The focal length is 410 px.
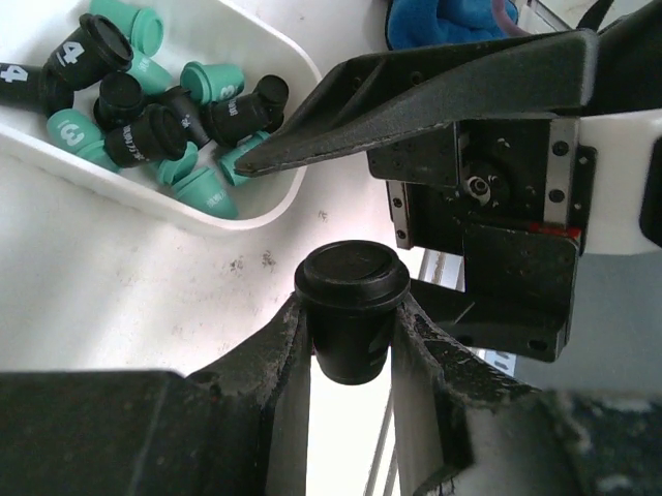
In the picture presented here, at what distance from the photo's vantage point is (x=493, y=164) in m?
0.178

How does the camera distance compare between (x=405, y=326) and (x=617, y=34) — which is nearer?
(x=405, y=326)

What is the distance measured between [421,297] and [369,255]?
8.4 cm

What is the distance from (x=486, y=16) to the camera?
17.94 inches

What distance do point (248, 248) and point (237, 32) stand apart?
16.3 centimetres

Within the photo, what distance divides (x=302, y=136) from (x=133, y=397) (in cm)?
12.3

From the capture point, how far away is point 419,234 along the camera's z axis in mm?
225

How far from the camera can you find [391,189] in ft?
0.711

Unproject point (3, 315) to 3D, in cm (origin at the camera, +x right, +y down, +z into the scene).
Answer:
(-19.6, 3.9, 23.9)

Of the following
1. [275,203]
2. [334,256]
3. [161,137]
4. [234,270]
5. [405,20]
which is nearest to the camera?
[334,256]

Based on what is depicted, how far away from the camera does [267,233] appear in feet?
1.069

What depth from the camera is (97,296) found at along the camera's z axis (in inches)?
10.34

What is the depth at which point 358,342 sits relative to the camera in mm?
121

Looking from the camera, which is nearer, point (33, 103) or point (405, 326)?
point (405, 326)

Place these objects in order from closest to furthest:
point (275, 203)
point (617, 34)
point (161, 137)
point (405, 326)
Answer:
1. point (405, 326)
2. point (617, 34)
3. point (161, 137)
4. point (275, 203)

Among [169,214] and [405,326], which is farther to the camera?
[169,214]

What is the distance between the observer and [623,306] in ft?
1.435

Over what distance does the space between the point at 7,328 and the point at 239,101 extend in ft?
0.673

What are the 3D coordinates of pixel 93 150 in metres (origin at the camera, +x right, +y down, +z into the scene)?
(-0.149, -0.062, 0.250)

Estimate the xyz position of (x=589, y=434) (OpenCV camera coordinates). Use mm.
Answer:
(21, 15, 33)

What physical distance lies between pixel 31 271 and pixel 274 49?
226 mm

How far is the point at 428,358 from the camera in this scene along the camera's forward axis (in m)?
0.085

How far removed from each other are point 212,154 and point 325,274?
234mm
